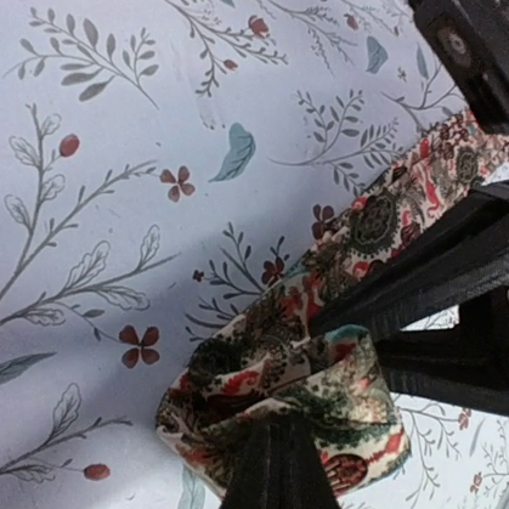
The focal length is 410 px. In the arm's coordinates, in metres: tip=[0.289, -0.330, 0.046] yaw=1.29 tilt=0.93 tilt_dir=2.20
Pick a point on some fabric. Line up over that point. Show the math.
Fabric: at (351, 399)
Where the gripper would land: (199, 408)
Offset right in the picture ≈ 0.011 m
Offset up in the picture ≈ 0.010 m
Picture right, in the arm's axes = (cos(yaw), sin(yaw)) = (cos(1.29), sin(1.29)) = (0.277, 0.961)
Picture up, in the arm's axes = (-sin(yaw), cos(yaw)) = (-0.961, 0.277)
Move = offset right · picture right + offset up · picture up = 0.011 · (0.277, 0.961) + 0.010 · (-0.961, 0.277) = (-0.007, 0.013) m
Target = tip + move = (0.289, -0.330) + (-0.007, 0.013) = (0.282, -0.317) m
Distance to move = √((-0.007)² + 0.013²) = 0.015 m
Lined up before moving (within 0.02 m)? 0.015 < 0.02, so yes
